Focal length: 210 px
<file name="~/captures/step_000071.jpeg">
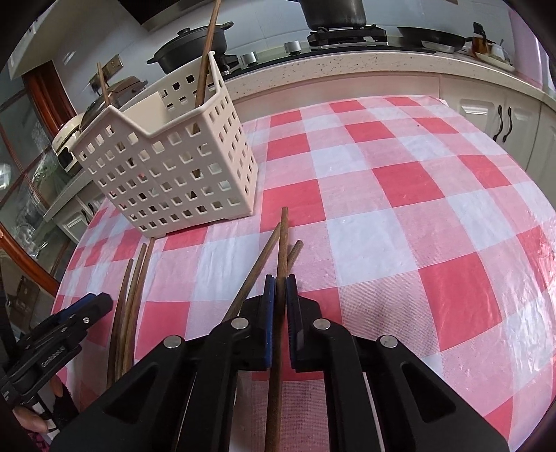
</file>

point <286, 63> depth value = 0.291 m.
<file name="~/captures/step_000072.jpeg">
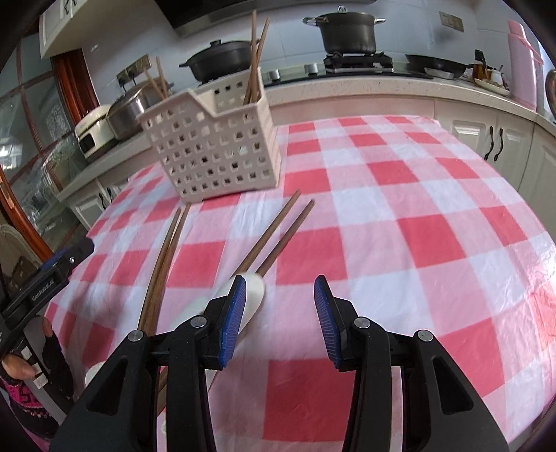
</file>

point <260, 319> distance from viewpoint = 0.143 m.
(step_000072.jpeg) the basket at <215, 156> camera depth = 0.233 m.
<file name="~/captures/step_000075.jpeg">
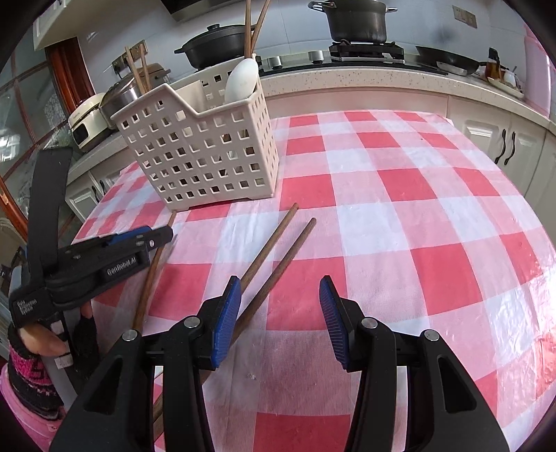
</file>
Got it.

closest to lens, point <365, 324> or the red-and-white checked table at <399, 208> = Point <365, 324>.
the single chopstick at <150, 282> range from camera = 0.179 m.
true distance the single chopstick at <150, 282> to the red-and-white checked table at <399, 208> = 0.251 m.
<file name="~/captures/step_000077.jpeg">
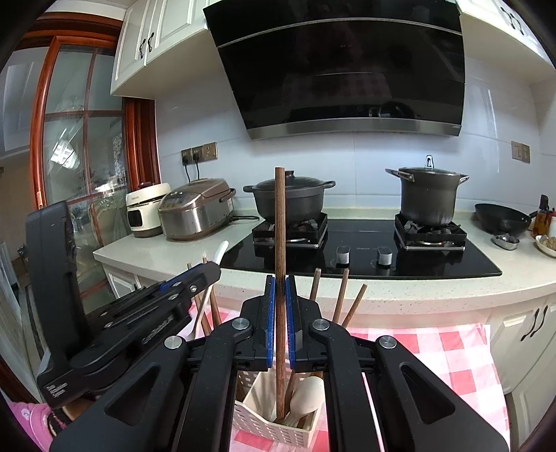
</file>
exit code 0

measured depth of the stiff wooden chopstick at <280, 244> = 0.120 m.
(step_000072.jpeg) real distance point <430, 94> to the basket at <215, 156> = 0.509 m.
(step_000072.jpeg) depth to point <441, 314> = 0.108 m.
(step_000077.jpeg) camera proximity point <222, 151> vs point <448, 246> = Point <448, 246>.
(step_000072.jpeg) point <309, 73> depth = 0.445 m.
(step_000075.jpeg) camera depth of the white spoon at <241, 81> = 0.156 m.
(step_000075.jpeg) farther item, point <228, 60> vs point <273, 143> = Point <228, 60>.
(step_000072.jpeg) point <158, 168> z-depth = 0.484 m.
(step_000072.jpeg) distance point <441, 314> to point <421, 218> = 0.097 m.
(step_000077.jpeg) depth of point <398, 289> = 0.372 m.
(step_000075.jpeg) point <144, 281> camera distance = 0.182 m.
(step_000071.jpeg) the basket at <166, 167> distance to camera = 0.149 m.
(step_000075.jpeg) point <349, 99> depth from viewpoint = 0.364 m.
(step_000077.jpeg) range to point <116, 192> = 1.062 m.
